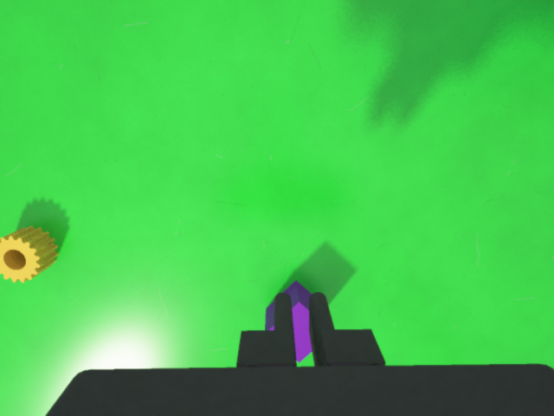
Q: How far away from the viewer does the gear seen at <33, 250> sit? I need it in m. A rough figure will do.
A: Approx. 0.22 meters
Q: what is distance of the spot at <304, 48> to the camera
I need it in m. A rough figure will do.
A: Approx. 0.21 meters
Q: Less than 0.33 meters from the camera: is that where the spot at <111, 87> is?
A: Yes
